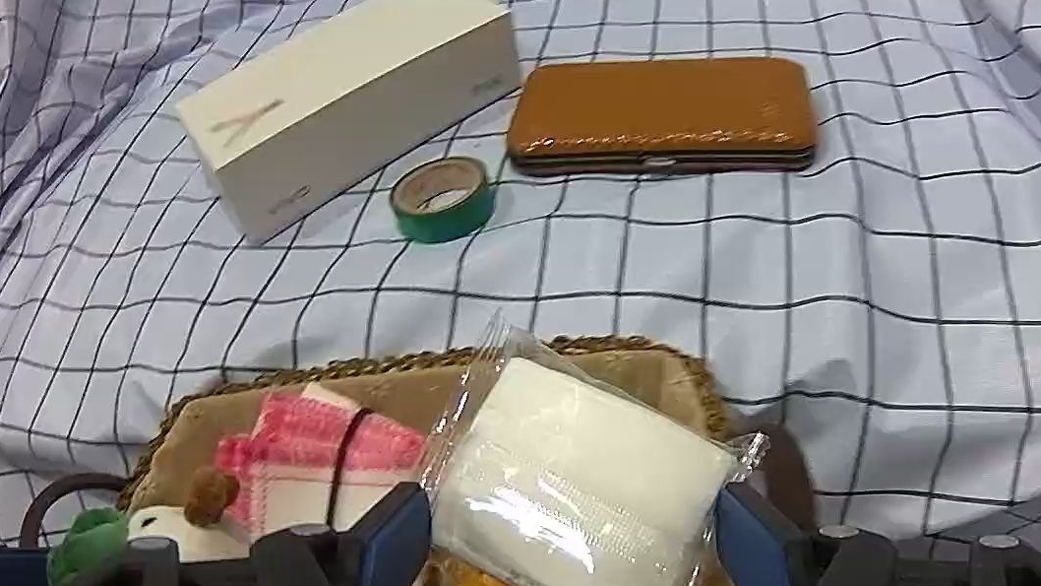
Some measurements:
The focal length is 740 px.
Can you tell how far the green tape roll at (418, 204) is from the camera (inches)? 13.1 in
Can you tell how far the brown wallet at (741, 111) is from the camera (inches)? 13.4 in
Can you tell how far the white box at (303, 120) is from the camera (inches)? 13.2 in
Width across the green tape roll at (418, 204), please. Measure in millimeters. 47 mm
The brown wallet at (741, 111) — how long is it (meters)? 0.148 m
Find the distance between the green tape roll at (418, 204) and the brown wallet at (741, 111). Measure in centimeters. 16.0 cm
